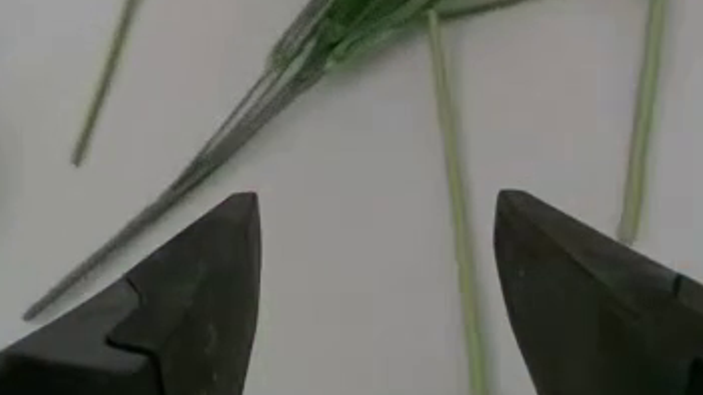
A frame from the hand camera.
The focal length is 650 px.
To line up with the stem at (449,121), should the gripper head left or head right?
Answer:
right
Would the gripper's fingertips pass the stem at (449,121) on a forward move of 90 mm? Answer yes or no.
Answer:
no
